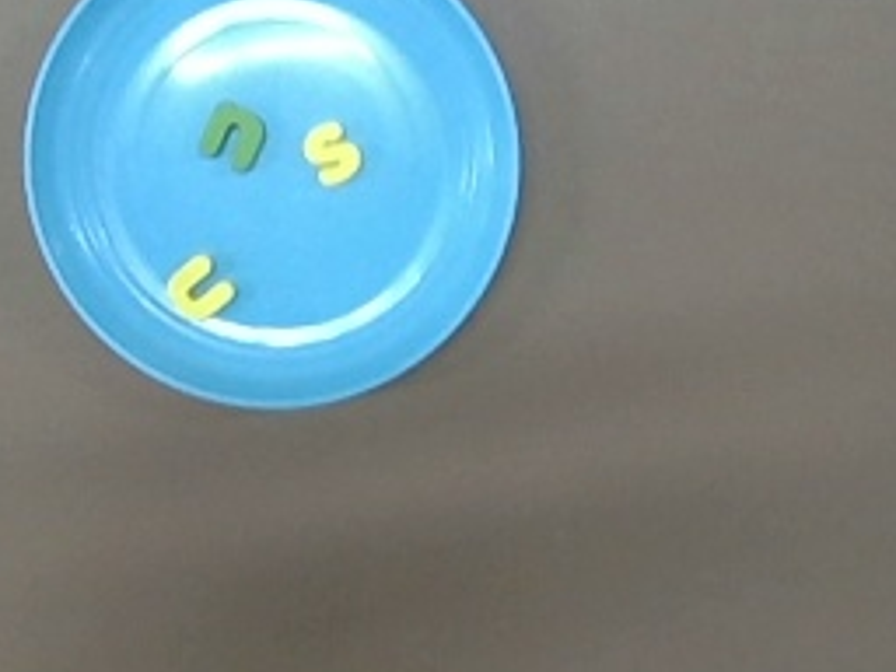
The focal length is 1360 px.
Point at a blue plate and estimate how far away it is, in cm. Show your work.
Location: (267, 141)
Edges: (26, 161), (516, 161)
Size in the image = 516 - 26 = 490 px
Real size ~ 19.6 cm
Distance from the camera = focal length * real size / size in the image = 1360 * 19.6 / 490 = 54.4 cm
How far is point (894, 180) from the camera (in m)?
0.56
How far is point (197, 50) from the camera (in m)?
0.55
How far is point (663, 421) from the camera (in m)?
0.58
